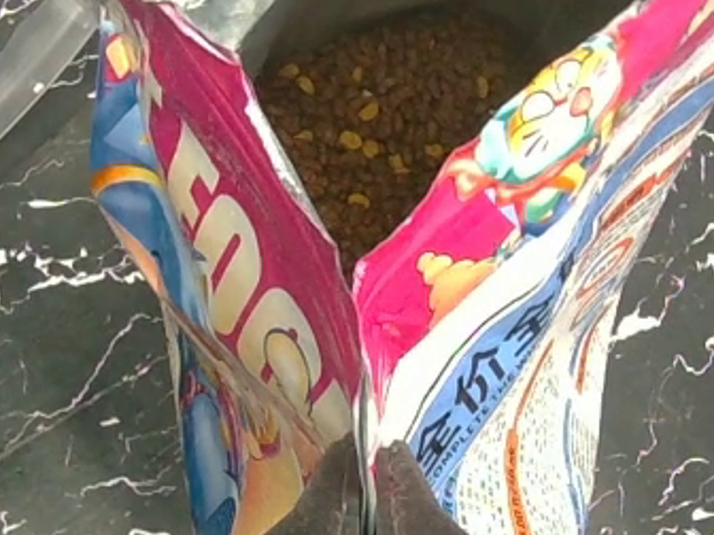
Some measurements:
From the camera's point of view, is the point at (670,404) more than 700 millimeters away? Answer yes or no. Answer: no
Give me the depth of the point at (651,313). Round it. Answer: Looks like 48 centimeters.
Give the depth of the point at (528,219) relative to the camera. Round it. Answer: Roughly 16 centimeters from the viewpoint.
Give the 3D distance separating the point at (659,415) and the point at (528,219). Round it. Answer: 34 centimeters
